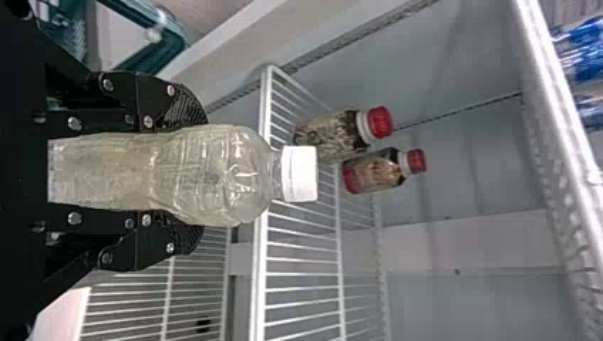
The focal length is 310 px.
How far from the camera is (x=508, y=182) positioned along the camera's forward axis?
1.707 feet

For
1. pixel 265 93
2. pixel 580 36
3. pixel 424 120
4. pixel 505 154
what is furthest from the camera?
pixel 424 120

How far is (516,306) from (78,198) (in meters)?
0.579

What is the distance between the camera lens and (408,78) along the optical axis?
47.6cm

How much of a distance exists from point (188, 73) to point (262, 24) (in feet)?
0.488

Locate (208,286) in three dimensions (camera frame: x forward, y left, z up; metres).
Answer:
(0.801, 0.255, -0.306)

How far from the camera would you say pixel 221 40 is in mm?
398

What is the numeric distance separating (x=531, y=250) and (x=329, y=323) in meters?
0.396

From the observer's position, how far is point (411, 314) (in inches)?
21.96

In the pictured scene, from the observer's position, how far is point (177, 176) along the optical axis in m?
0.145

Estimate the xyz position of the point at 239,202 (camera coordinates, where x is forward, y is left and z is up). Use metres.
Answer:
(0.150, 0.032, -0.016)

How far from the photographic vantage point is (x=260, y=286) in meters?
0.331

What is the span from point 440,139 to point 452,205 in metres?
0.129

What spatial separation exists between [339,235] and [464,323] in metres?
0.263

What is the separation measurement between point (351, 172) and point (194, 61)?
0.288m

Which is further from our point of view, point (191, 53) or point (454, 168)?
point (454, 168)

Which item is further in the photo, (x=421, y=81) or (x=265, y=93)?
(x=421, y=81)

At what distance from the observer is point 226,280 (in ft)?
2.759

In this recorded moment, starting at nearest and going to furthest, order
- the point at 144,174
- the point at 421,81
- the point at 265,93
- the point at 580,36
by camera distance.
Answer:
the point at 144,174
the point at 580,36
the point at 265,93
the point at 421,81

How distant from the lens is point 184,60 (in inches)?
17.39

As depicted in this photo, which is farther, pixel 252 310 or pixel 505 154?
pixel 505 154

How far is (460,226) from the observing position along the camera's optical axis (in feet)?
1.736

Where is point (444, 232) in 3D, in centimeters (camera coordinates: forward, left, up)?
(54.1, -24.3, -11.1)
